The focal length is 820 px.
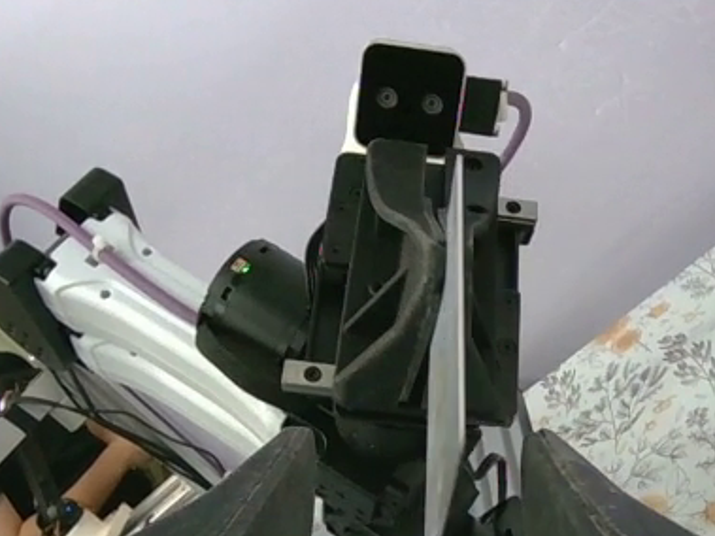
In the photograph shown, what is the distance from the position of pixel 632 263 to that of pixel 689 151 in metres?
0.11

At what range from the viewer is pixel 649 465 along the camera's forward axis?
0.52 metres

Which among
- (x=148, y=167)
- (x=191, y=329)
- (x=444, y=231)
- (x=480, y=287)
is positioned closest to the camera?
(x=444, y=231)

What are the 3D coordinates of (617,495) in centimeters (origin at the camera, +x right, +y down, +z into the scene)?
(3.5, 3.0, 10.4)

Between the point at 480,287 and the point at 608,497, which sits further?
the point at 480,287

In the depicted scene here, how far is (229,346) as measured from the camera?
14.62 inches

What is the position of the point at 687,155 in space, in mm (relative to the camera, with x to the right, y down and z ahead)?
(293, -99, 714)

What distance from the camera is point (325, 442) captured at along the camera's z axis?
0.39 metres

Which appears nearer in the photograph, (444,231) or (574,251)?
(444,231)

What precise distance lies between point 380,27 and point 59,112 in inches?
11.40

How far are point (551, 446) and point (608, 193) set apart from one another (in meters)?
0.64

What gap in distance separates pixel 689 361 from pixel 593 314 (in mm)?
184

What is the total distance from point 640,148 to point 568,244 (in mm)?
105

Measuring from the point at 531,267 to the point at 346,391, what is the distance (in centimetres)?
52.9

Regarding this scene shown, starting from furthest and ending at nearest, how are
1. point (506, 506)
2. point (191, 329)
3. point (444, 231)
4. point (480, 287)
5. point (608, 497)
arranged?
point (506, 506), point (191, 329), point (480, 287), point (444, 231), point (608, 497)

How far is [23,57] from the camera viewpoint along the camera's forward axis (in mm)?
737

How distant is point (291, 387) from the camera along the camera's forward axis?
0.27 metres

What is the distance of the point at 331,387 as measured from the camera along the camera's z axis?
0.27m

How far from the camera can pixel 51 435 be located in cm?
133.2

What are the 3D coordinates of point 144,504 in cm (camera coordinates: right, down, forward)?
(-37.1, 41.5, 142.3)

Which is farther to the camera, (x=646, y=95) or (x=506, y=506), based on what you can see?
(x=646, y=95)

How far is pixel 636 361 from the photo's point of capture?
637 millimetres

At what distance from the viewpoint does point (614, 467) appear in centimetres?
54.5
